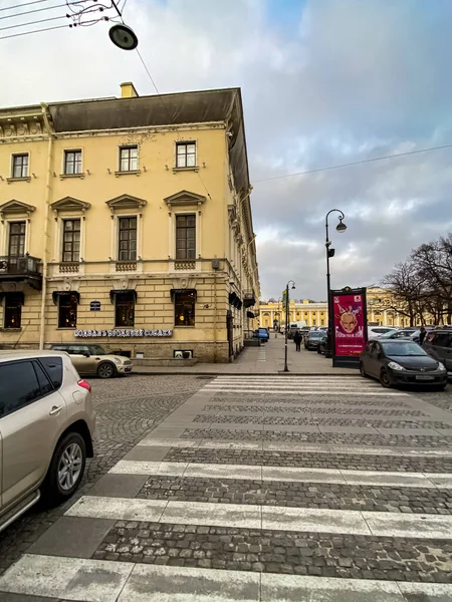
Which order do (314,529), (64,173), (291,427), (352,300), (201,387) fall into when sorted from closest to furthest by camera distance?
1. (314,529)
2. (291,427)
3. (201,387)
4. (352,300)
5. (64,173)

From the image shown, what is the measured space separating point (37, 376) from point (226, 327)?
1602cm

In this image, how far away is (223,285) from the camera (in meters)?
19.6

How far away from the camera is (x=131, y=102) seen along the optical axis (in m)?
20.7

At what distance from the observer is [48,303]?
811 inches

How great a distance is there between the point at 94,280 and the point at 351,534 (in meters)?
19.5

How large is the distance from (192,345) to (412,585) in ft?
56.4

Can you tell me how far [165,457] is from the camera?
521 cm

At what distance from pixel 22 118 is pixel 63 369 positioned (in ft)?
76.0

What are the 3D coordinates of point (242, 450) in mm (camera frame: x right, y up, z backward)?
(259, -2350, -5457)

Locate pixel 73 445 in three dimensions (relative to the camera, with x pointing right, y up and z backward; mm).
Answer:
(-1738, -1657, -3982)

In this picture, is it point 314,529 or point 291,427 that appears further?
point 291,427

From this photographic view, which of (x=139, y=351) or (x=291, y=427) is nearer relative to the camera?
(x=291, y=427)

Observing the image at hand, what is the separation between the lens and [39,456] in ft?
10.7

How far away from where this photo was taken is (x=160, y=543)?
3.04 metres

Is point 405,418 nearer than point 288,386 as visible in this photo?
Yes

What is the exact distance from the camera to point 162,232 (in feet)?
66.3

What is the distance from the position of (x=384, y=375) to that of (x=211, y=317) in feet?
32.6

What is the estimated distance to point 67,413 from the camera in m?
3.87

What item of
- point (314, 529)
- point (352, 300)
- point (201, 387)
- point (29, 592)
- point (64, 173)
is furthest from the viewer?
point (64, 173)

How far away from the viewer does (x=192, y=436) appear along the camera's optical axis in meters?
6.20

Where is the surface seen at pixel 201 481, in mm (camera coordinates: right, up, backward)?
(-307, -2246, -4344)

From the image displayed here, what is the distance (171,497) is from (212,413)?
4102mm
